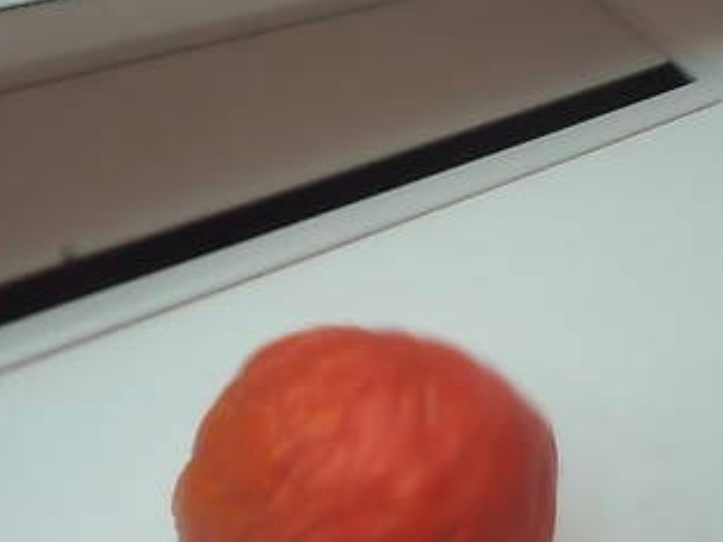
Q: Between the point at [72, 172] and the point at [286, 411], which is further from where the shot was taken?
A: point at [72, 172]
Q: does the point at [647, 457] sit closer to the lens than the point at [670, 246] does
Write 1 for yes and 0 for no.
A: 1
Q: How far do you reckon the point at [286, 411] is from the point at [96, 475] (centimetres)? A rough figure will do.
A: 9
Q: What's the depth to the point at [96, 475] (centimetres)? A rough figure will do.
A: 25
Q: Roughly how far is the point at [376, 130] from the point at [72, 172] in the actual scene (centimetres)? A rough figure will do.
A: 10
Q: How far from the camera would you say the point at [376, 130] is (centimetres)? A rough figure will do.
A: 36
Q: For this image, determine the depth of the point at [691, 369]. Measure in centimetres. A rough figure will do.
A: 30
